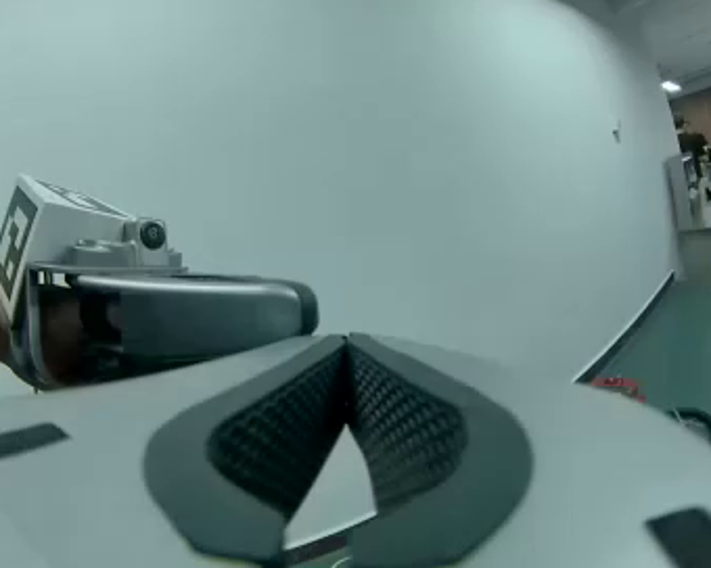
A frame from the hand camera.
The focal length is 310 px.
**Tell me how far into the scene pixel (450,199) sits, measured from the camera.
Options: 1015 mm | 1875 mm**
1015 mm

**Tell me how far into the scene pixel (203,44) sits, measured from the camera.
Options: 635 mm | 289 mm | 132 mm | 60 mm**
635 mm

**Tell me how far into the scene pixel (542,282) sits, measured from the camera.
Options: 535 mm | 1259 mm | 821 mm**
1259 mm

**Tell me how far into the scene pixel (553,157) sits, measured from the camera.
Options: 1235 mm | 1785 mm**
1235 mm

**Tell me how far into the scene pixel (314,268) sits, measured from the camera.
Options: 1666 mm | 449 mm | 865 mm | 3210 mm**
865 mm

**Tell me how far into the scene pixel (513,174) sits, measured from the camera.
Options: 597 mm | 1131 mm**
1131 mm

